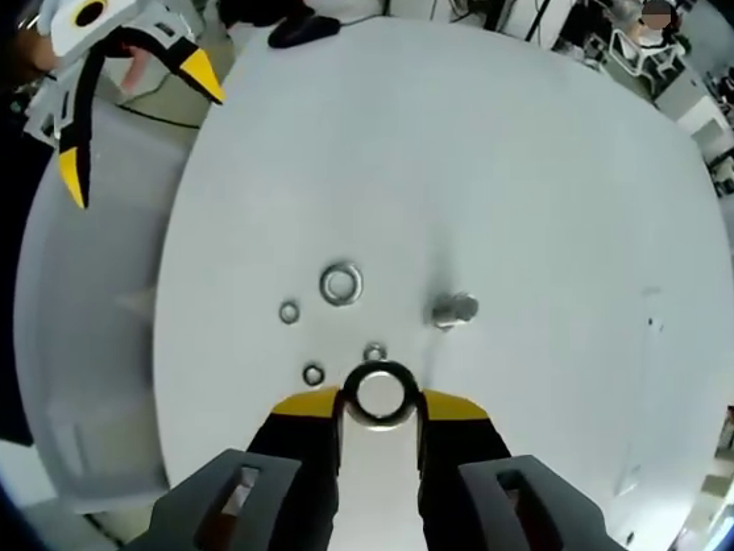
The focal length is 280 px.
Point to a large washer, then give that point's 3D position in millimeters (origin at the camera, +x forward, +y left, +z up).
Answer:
(378,393), at (212, -9, -95)

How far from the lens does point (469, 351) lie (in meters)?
0.22

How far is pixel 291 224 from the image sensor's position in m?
0.24

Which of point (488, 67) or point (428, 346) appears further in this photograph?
point (488, 67)

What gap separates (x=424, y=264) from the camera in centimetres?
23.2

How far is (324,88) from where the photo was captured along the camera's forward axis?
0.28m

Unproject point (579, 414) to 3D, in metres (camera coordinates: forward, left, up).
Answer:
(0.197, -0.215, -0.143)

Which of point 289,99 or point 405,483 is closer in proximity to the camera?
point 405,483

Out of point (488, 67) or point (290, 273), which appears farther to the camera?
point (488, 67)

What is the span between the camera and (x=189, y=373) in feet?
0.71

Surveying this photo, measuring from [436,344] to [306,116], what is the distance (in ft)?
0.87

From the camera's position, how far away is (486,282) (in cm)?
22.7

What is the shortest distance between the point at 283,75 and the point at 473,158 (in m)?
0.26

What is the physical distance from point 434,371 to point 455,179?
0.17 meters

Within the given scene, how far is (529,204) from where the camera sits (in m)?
0.24

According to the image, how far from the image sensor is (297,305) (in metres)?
0.23

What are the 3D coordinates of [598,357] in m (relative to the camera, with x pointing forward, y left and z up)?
(0.207, -0.240, -0.087)

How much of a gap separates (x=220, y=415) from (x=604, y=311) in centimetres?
39.7
